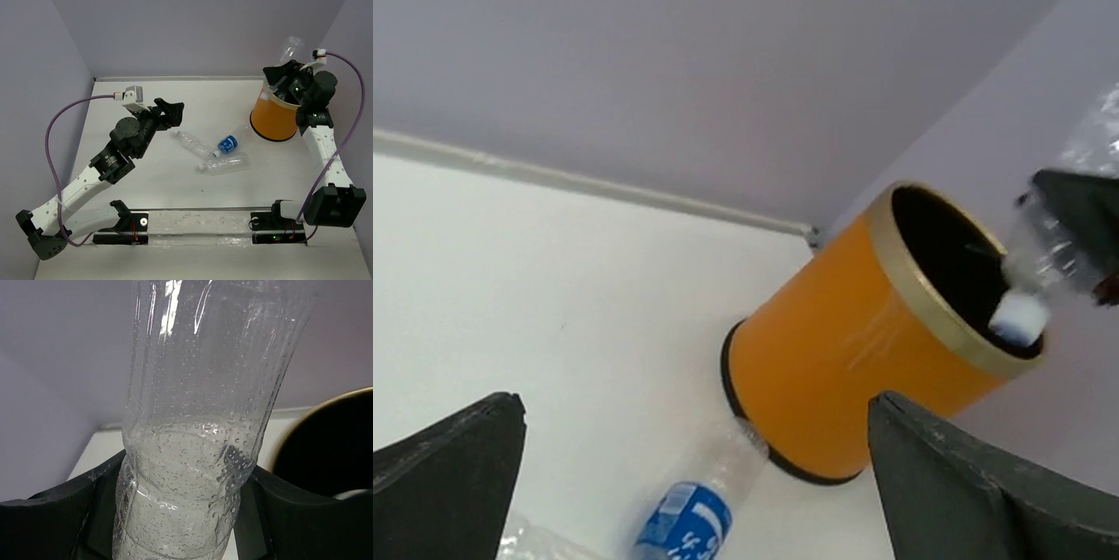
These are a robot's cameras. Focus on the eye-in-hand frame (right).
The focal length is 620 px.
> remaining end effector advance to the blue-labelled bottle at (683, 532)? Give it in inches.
4.2in forward.
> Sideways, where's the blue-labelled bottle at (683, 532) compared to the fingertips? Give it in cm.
Estimate: 2.3cm to the left.
